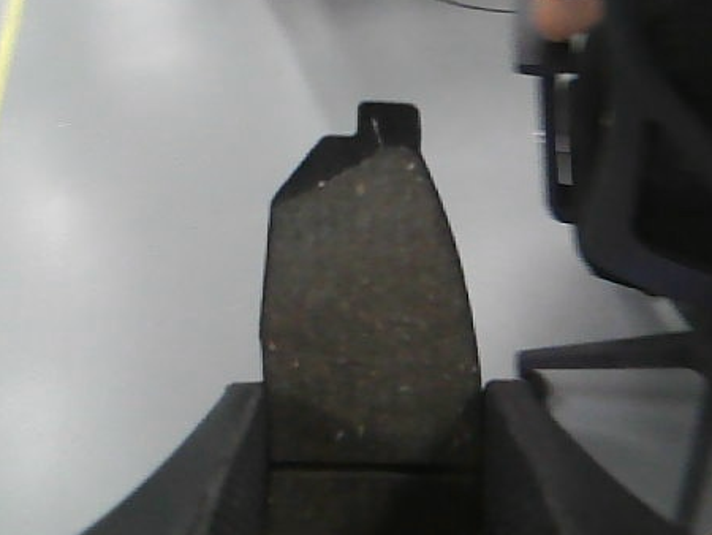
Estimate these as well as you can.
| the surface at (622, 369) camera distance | 1.387 m. |
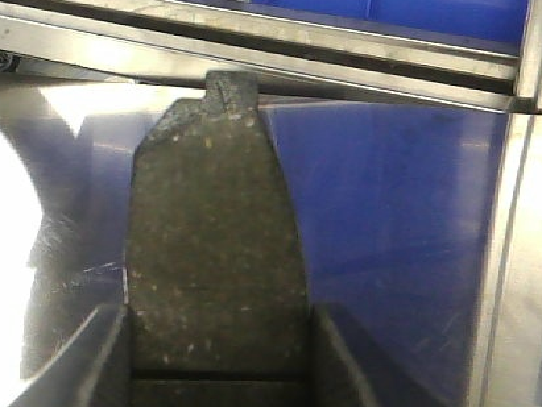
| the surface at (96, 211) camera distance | 0.483 m. |
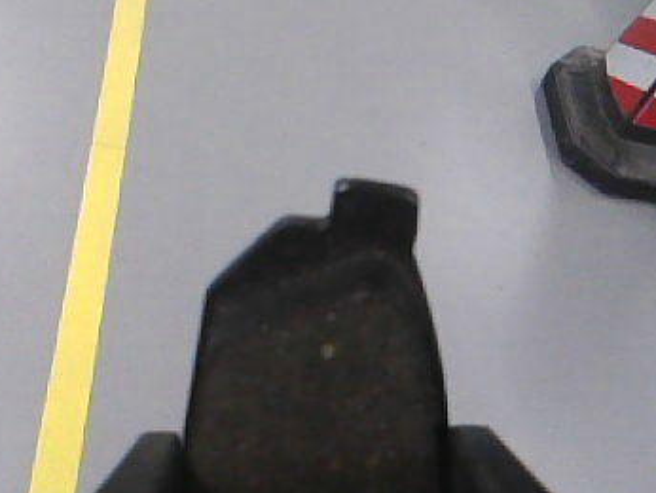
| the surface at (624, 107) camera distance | 1.728 m. |
